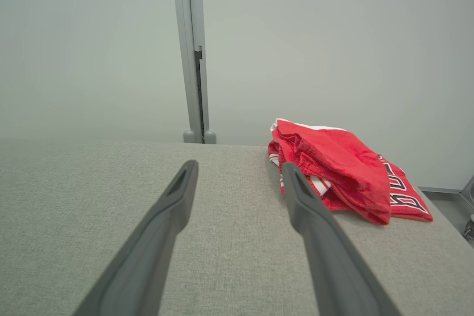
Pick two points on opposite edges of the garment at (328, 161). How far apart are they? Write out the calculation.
True size ≈ 22.4 cm
Edge pixels: (275, 122), (403, 217)
Size in pixels = √((403 - 275)² + (217 - 122)²) = 159 px
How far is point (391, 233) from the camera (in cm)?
26.3
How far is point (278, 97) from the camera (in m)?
0.64
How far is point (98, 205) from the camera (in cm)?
27.3
